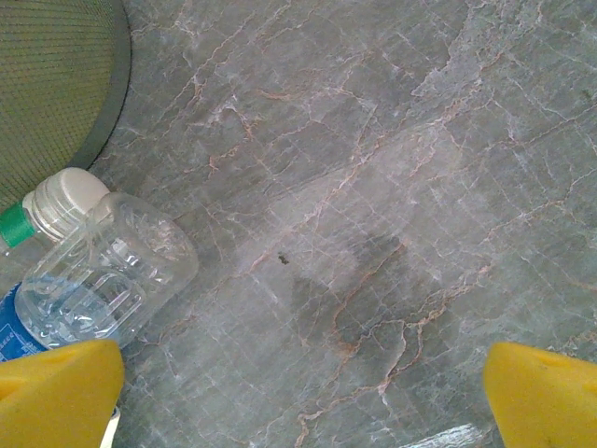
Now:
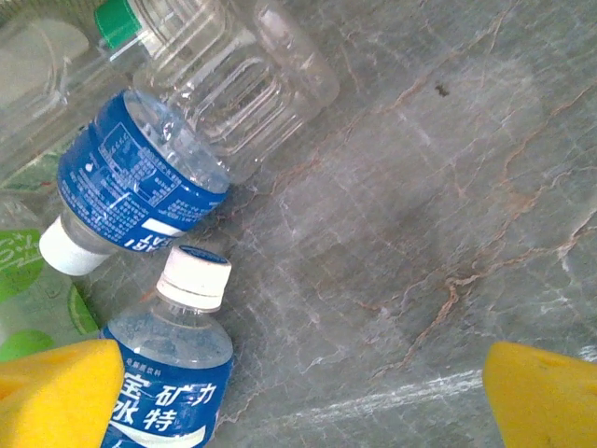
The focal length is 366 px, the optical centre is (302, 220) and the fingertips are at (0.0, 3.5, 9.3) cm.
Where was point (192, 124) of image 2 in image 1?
[69, 320]
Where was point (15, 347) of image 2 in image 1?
out of view
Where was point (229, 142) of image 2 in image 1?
[103, 327]
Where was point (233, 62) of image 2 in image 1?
[96, 275]
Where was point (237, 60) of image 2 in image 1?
[99, 274]
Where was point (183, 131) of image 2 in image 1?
[62, 324]
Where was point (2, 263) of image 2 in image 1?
out of view
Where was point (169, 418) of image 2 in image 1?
out of view
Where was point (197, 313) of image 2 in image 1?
out of view
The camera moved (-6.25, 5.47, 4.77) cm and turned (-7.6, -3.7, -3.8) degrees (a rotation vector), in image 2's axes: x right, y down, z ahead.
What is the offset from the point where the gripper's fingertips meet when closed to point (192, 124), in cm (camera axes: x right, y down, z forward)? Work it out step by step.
Same point in image 1: (69, 320)
Lens distortion: small
Without the rotation = (69, 320) rotated by (7.6, 3.7, 3.8) degrees = (102, 253)
Shift in y = 253 − 124 = 129 px
Pixels from centre = 253 − 220 = 33 px
Depth = (focal length × move down − pixels from centre × move ahead) / shift = (366 × 5.47 − 33 × 4.77) / 129 = (2002.02 − 157.41) / 129 = 1844.61 / 129 = 14.3 cm
Right of the camera = (x − centre x) × depth / focal length = (192 − 302) × 14.3 / 366 = -4.3 cm
Down from the camera = (y − centre y) × depth / focal length = (124 − 220) × 14.3 / 366 = -3.8 cm
Offset = (right, down, depth) − fingertips = (-4.3, -3.8, 14.3) − (0.0, 3.5, 9.3) = (-4.3, -7.3, 5.0) cm
Would closing now pinch that exact spot? no
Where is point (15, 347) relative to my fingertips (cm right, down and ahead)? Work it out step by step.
Same point in image 1: out of view, so can't triangulate
Depth by eye ≈ 17.5 cm
Right of the camera ≈ -13.9 cm
Down from the camera ≈ 6.1 cm
Offset = (right, down, depth) − fingertips = (-13.9, 6.1, 17.5) − (0.0, 3.5, 9.3) = (-13.9, 2.6, 8.2) cm
Would closing now pinch that exact spot? no
